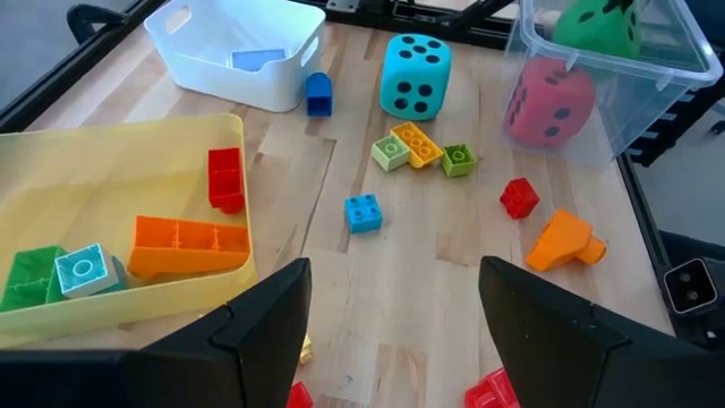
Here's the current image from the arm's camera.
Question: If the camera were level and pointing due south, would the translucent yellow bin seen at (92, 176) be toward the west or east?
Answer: East.

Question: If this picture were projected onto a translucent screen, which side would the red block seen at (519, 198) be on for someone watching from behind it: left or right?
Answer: Left.

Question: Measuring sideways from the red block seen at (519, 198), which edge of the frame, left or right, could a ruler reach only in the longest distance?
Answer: Left.

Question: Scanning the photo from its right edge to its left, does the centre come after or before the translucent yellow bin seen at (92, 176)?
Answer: Before.

